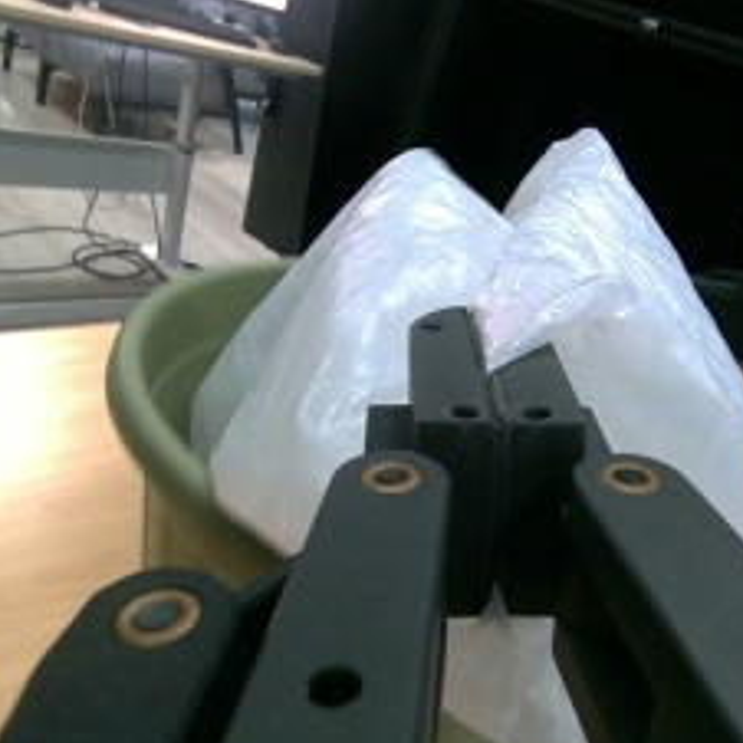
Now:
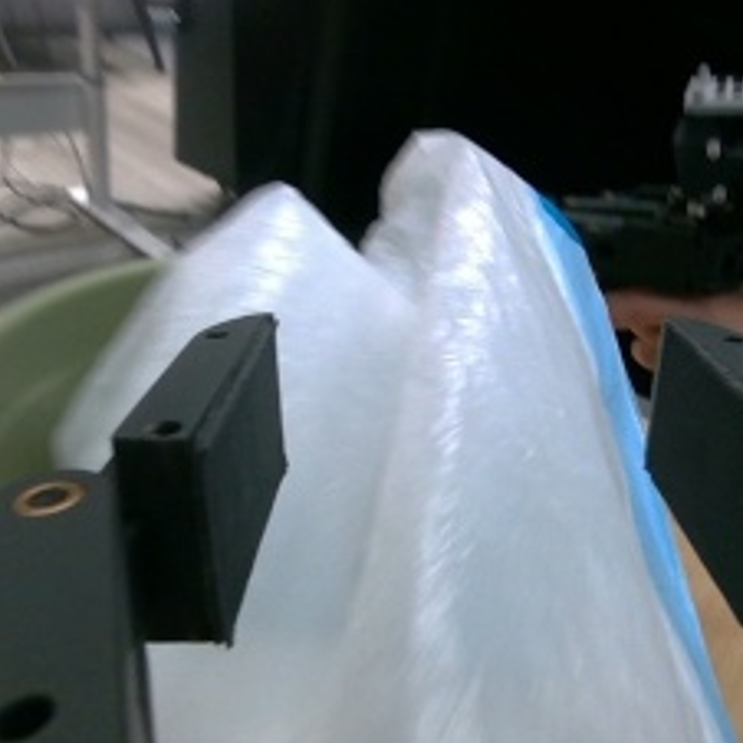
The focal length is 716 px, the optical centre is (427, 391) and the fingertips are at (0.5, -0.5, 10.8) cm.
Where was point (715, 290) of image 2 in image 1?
out of view
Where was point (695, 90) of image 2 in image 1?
out of view
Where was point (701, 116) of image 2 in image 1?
out of view
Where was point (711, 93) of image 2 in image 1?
out of view
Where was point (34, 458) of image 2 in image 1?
[178, 414]
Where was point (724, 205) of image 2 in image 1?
out of view
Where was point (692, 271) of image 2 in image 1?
out of view
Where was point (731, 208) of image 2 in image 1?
out of view
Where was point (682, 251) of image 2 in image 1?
out of view
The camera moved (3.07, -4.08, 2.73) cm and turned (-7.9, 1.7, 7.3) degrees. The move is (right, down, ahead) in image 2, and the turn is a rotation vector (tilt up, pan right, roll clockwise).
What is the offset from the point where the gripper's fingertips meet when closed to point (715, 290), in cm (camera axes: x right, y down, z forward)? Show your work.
In image 1: out of view, so can't triangulate
Depth ≈ 32.1 cm
Right of the camera = (x − centre x) × depth ÷ focal length = (715 − 427) × 32.1 ÷ 716 = 12.9 cm
Down from the camera = (y − centre y) × depth ÷ focal length = (290 − 391) × 32.1 ÷ 716 = -4.5 cm
From the fingertips = (right, down, depth) − fingertips = (12.9, -4.5, 32.1) − (0.5, -0.5, 10.8) = (12.4, -4.0, 21.3) cm
If I closed now, would that point be between the fingertips? no
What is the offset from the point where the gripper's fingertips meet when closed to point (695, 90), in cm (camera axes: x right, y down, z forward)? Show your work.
In image 1: out of view, so can't triangulate
Depth ≈ 30.5 cm
Right of the camera = (x − centre x) × depth ÷ focal length = (695 − 427) × 30.5 ÷ 716 = 11.4 cm
Down from the camera = (y − centre y) × depth ÷ focal length = (90 − 391) × 30.5 ÷ 716 = -12.8 cm
From the fingertips = (right, down, depth) − fingertips = (11.4, -12.8, 30.5) − (0.5, -0.5, 10.8) = (10.9, -12.3, 19.7) cm
If I closed now, would that point be between the fingertips? no
